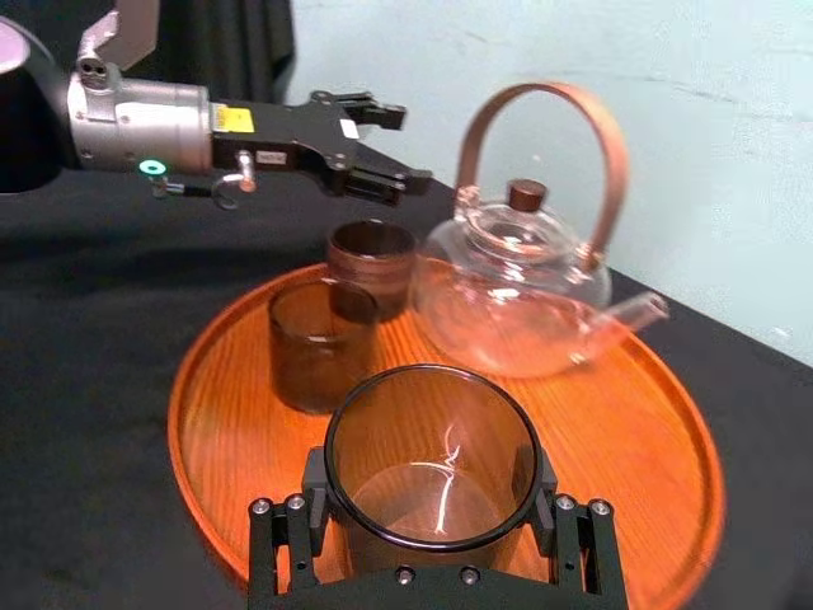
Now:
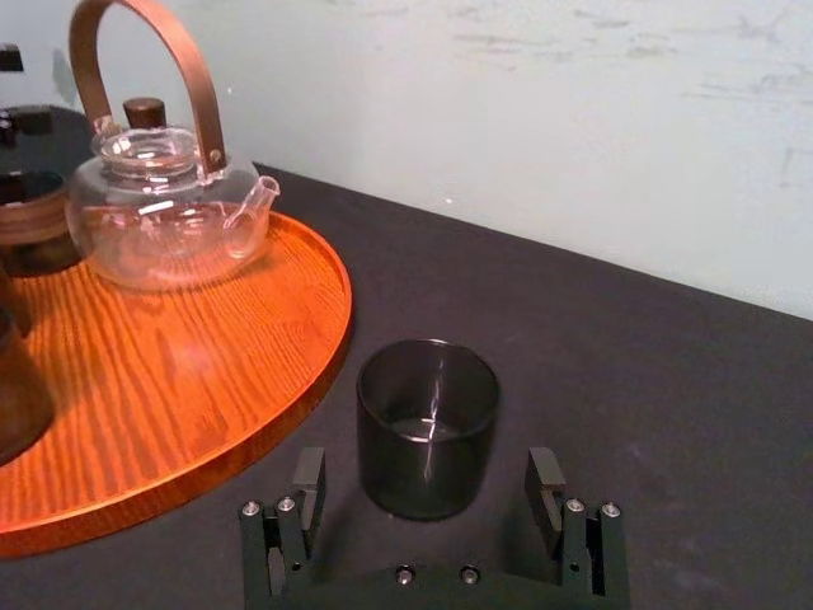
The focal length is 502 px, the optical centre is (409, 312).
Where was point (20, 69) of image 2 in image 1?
[398, 128]
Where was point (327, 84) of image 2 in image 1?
[658, 171]
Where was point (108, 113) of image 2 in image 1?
[474, 184]
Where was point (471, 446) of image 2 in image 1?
out of view
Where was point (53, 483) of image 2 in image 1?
hidden
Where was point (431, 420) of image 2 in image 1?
out of view
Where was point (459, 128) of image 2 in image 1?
out of view
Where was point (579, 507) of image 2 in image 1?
on the gripper
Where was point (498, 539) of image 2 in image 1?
out of view
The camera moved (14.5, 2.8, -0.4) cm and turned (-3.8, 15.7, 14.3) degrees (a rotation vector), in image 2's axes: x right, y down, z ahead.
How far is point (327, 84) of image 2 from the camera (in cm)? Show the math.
Match in image 1: (658, 171)
Lens distortion: small
Corrected for the turn = (658, 171) rotated by (3.8, -15.7, -14.3) degrees = (466, 110)
Shift in x = 466 - 327 = 139 px
Pixels from centre = 466 - 409 = 57 px
Depth = (focal length * move right - pixels from centre * move ahead) / shift = (502 * 14.5 - 57 * (-0.4)) / 139 = (7279 - (-22.8)) / 139 = 7301.8 / 139 = 52.5 cm
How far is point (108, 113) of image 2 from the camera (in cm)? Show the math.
Match in image 1: (474, 184)
Lens distortion: small
Corrected for the turn = (474, 184) rotated by (3.8, -15.7, -14.3) degrees = (298, 151)
Shift in x = 298 - 108 = 190 px
Pixels from centre = 298 - 409 = -111 px
Depth = (focal length * move right - pixels from centre * move ahead) / shift = (502 * 14.5 - (-111) * (-0.4)) / 190 = (7279 - 44.4) / 190 = 7234.6 / 190 = 38.1 cm
